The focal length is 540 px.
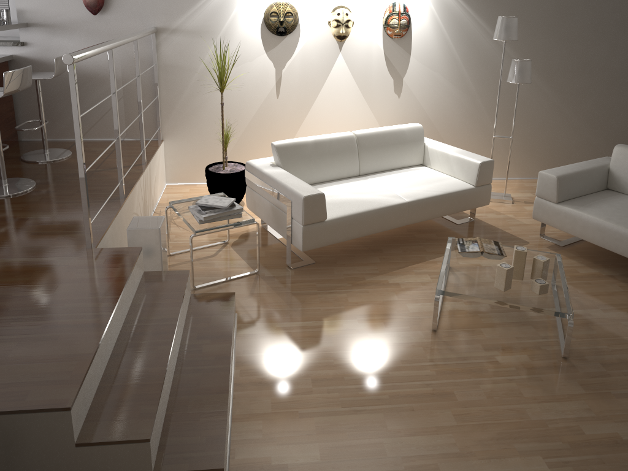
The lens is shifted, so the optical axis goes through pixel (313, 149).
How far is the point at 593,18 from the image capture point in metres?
5.24

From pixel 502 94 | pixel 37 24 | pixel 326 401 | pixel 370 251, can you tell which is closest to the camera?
pixel 326 401

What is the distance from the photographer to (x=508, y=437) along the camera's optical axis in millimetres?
2292

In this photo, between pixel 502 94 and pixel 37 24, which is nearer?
pixel 37 24

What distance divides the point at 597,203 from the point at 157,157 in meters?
3.59

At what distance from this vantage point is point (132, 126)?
505cm

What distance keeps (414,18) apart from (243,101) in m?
1.80

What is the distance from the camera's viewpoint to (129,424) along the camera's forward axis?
6.32ft

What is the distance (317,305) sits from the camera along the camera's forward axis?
324cm

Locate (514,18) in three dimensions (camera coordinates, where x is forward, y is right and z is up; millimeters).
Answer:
(4545, 1695, 1113)

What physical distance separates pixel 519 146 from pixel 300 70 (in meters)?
2.40

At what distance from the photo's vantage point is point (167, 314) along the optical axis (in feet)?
8.51

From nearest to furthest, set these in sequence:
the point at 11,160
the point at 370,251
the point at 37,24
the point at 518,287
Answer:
the point at 518,287 → the point at 370,251 → the point at 11,160 → the point at 37,24

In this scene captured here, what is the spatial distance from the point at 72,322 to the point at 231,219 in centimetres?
133

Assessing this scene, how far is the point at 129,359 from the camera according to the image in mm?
2268

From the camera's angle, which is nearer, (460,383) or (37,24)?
(460,383)

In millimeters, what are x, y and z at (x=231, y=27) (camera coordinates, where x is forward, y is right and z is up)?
(4901, -753, 1116)

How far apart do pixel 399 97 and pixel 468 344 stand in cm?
281

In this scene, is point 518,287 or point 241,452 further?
point 518,287

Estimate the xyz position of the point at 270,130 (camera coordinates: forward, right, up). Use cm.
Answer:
(520, -42, 19)

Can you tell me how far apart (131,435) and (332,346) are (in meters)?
1.23

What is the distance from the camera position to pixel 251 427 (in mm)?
2315

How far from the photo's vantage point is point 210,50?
16.2 feet
